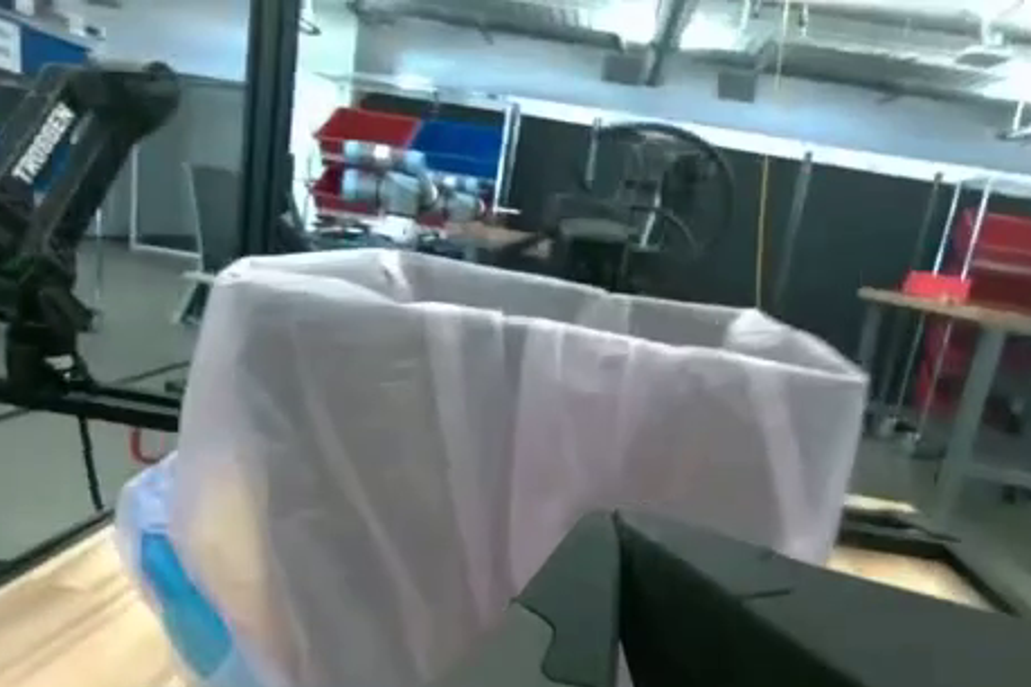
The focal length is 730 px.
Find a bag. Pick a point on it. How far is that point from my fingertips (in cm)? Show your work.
Where the fingertips would meet: pixel (611, 534), depth ≈ 10.9 cm
Bag: pixel (440, 404), depth ≈ 20.5 cm
Forward = object depth − fingertip depth = 20.5 − 10.9 = 9.6 cm
Right of the fingertips ≈ -3.9 cm
Down from the fingertips ≈ -2.0 cm
Total distance = √(forward² + right² + down²) = √(9.6² + (-3.9)² + (-2.0)²) = 10.6 cm
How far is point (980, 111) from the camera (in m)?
4.738
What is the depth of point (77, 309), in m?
0.773
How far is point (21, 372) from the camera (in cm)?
77.1
